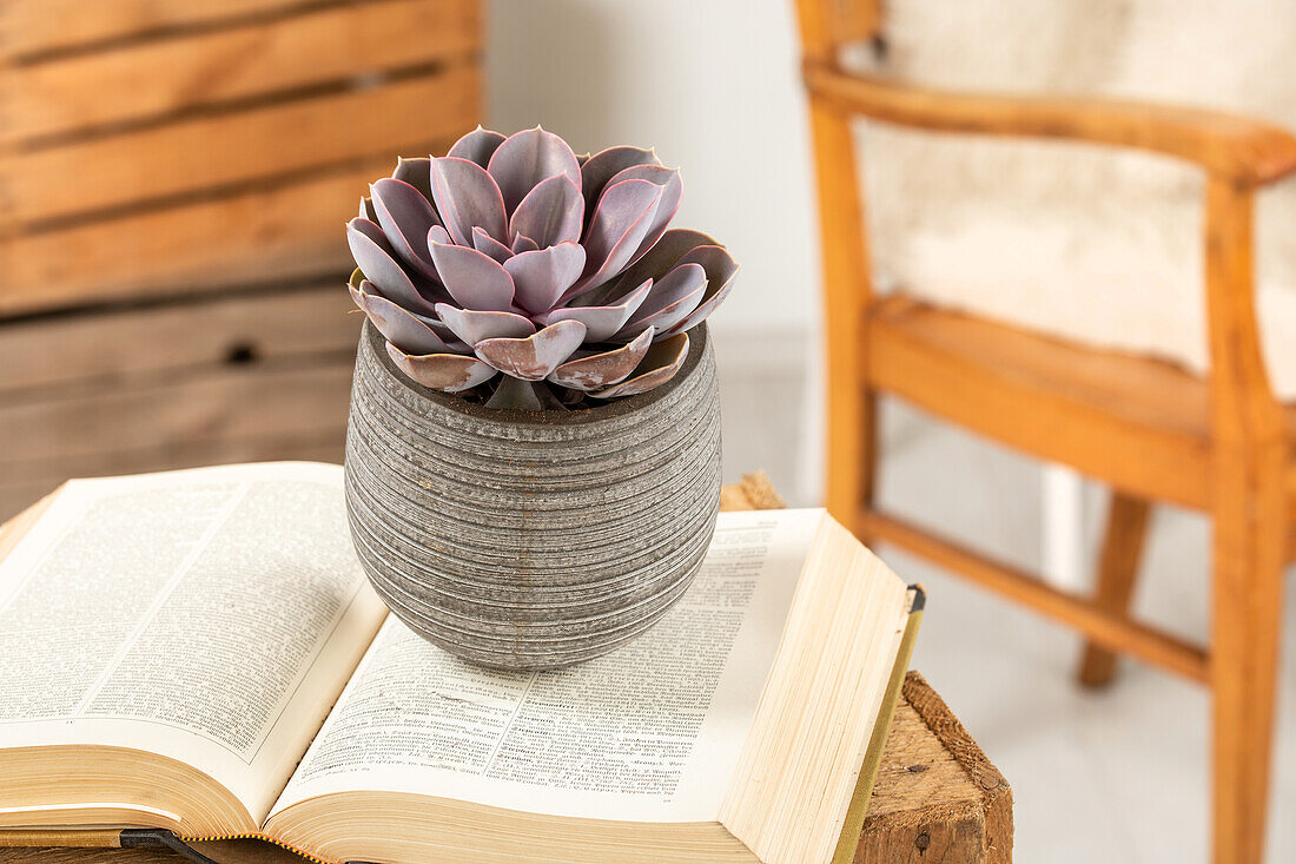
Can the hand, opened 0.2 metres, get around the rosette of leaves? Answer yes or no.
Yes
I want to know how far the gray ceramic pot is from the camera. Measure in meters.
By my estimate, the gray ceramic pot is 0.739 metres from the camera.
how long is the gray ceramic pot
Measure in meters.
In real life, the gray ceramic pot is about 0.139 metres long.
How much is the distance from the rosette of leaves at x=533, y=271 to the gray ceramic pot at x=530, y=510 in meters?
The rosette of leaves at x=533, y=271 and the gray ceramic pot at x=530, y=510 sit about 0.089 metres from each other.
